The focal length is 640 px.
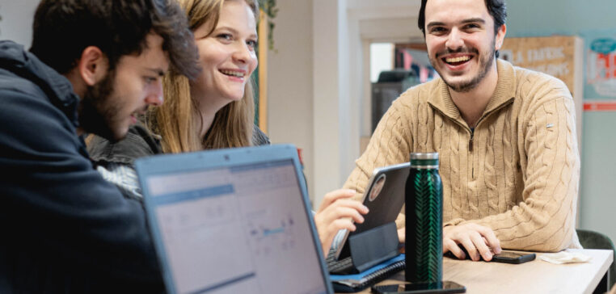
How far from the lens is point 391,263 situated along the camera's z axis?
4.82 feet

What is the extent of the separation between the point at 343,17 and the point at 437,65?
3.29m

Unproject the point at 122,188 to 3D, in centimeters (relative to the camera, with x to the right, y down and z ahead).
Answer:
(-37, 8, 127)

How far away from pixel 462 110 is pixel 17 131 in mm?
1466

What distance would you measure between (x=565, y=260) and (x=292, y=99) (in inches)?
154

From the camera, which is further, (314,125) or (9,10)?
(314,125)

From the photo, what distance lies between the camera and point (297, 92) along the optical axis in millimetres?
5344

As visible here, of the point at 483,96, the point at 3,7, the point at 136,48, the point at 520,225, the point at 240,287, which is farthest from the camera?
the point at 3,7

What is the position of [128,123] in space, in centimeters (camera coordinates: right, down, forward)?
(-36, -5, 127)

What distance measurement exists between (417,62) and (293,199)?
4806 millimetres

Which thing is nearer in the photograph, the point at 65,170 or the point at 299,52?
the point at 65,170

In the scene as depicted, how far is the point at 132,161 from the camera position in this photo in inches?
54.2

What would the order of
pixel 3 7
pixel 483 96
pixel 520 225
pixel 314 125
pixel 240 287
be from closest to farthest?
pixel 240 287 < pixel 520 225 < pixel 483 96 < pixel 3 7 < pixel 314 125

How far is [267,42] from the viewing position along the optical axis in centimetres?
520

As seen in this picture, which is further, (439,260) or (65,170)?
(439,260)

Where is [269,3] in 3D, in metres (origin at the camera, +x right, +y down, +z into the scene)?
(-0.31, -1.15, 5.11)

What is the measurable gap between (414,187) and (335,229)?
0.19 m

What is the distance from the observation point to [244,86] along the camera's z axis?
1979 millimetres

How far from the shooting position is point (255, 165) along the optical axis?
959 millimetres

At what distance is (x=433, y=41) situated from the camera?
2.04 m

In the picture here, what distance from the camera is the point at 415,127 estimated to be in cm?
216

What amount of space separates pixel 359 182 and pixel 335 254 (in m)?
0.66

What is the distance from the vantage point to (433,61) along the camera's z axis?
2.05 metres
